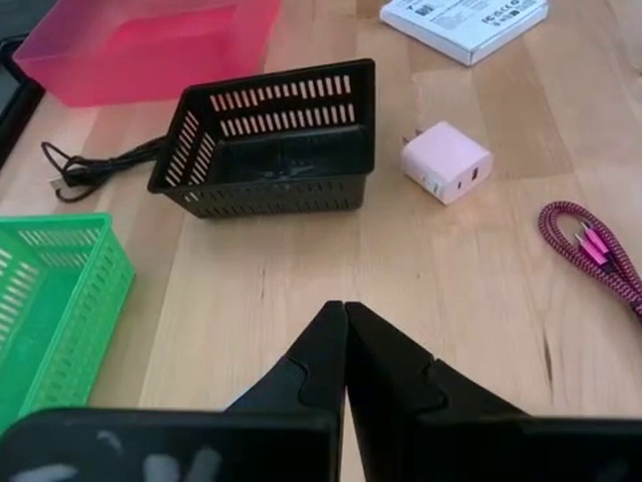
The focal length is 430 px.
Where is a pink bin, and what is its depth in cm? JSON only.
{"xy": [113, 51], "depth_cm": 40.6}
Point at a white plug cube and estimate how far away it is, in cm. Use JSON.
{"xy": [448, 162], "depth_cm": 27.9}
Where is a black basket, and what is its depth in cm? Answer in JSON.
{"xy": [269, 149], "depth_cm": 36.3}
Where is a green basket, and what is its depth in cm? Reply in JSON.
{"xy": [2, 360], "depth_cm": 31.3}
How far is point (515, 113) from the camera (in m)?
0.321
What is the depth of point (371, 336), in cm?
8.2
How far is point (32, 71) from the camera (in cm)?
44.9
